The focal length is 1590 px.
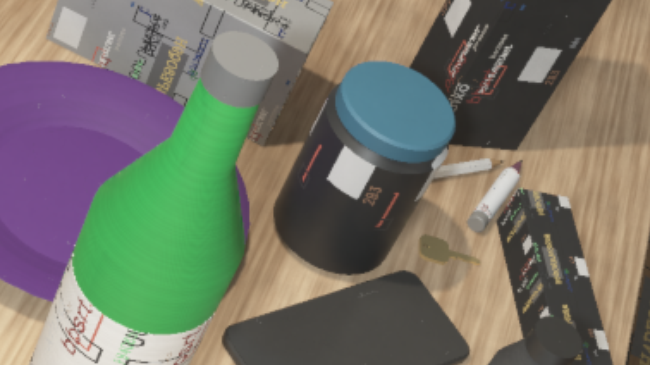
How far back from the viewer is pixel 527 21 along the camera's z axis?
1.104 meters

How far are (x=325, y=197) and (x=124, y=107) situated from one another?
0.159 metres

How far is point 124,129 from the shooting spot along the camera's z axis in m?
1.066

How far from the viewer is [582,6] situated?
3.623 ft

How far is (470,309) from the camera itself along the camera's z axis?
1078 mm

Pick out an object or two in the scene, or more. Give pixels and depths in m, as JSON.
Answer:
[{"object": "jar", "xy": [363, 167], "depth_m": 0.981}, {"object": "key", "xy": [441, 252], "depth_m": 1.101}, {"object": "box", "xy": [523, 11], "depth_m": 1.095}, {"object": "marker", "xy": [494, 198], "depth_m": 1.143}]

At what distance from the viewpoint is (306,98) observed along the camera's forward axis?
1.165 metres

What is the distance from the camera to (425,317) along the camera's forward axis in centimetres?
104.6

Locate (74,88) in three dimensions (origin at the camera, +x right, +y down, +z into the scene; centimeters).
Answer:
(-16.4, -6.1, 106.6)

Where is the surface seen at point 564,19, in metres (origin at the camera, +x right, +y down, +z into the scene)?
(0.168, -0.114, 1.111)

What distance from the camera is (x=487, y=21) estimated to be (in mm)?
1109

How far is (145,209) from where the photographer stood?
0.736m
